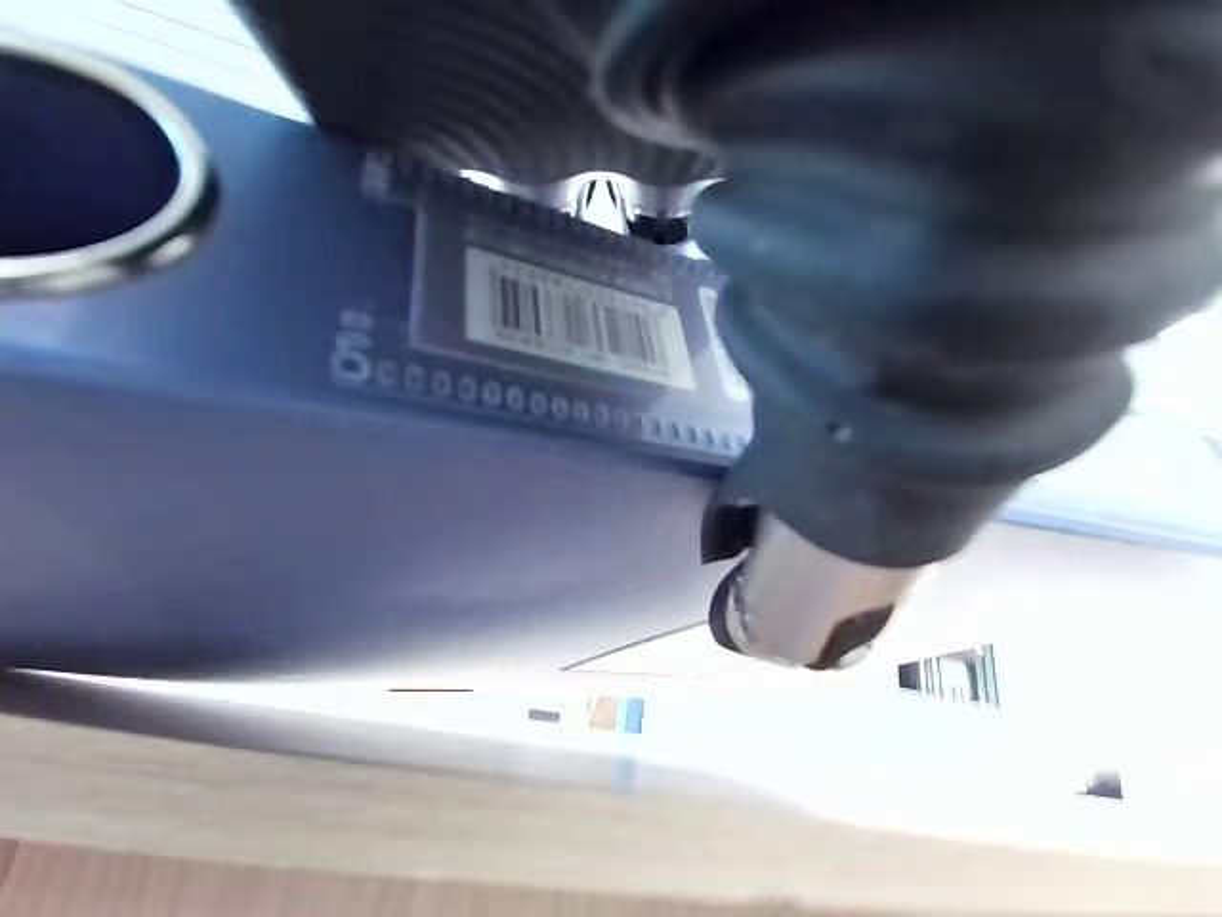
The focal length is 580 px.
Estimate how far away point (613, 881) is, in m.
0.106
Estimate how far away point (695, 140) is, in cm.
5.7
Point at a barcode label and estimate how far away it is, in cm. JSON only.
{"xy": [524, 306], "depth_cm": 8.2}
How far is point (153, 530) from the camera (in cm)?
8.1
